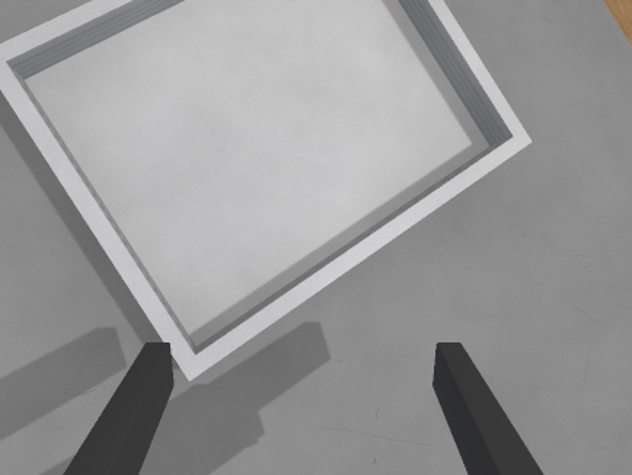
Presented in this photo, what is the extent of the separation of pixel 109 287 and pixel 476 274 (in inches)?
5.86

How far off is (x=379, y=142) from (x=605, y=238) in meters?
0.116

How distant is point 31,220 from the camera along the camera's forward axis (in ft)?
0.553

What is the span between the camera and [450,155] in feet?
0.669

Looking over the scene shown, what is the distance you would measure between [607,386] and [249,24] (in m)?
0.220

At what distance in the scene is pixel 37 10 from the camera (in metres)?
0.171

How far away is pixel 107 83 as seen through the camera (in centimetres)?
17.3

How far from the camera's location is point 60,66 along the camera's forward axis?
0.557 feet

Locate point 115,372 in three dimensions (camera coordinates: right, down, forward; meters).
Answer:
(-0.073, 0.048, 0.173)

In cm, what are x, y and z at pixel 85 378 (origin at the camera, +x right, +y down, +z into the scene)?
(-8.3, 5.0, 17.1)

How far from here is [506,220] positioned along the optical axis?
21.2cm

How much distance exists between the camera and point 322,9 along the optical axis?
0.636ft

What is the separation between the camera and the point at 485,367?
0.206 meters

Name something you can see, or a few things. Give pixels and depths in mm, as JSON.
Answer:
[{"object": "tray", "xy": [259, 115], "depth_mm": 186}]
